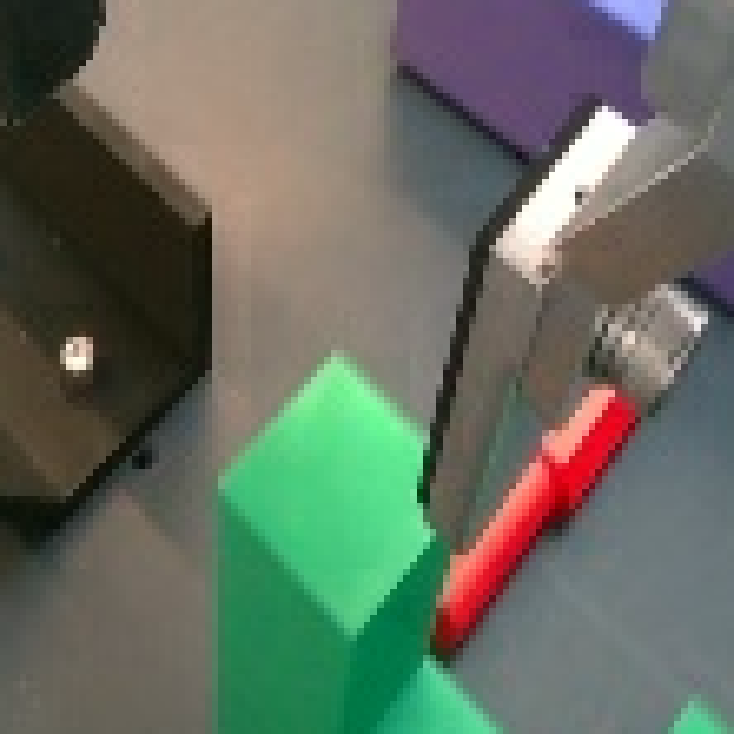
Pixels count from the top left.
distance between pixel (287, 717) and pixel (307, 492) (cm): 4.1
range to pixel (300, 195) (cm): 34.6
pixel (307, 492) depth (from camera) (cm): 17.1
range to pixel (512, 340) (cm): 12.1
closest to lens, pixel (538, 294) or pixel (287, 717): pixel (538, 294)
